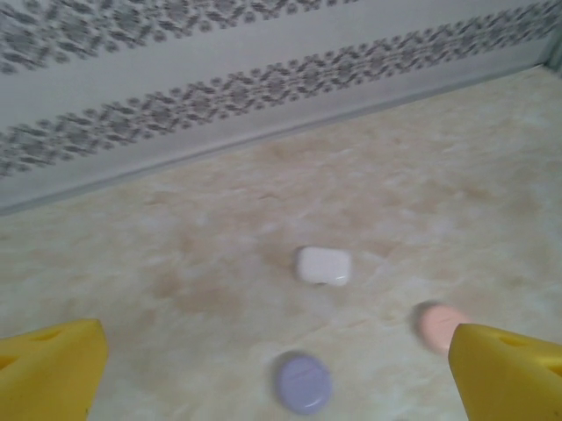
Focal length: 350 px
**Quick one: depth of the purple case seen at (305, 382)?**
The purple case seen at (305, 382) has a depth from the camera of 307 mm.

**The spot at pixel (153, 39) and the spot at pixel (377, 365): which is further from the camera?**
Between the spot at pixel (153, 39) and the spot at pixel (377, 365), the one lying at greater depth is the spot at pixel (153, 39).

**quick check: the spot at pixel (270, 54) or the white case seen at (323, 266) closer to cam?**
Of the spot at pixel (270, 54) and the white case seen at (323, 266), the camera is closer to the white case seen at (323, 266).

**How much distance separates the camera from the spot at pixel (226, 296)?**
In this image, the depth of the spot at pixel (226, 296) is roughly 388 mm.

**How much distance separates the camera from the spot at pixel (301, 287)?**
From the lens, the spot at pixel (301, 287) is about 388 mm away.

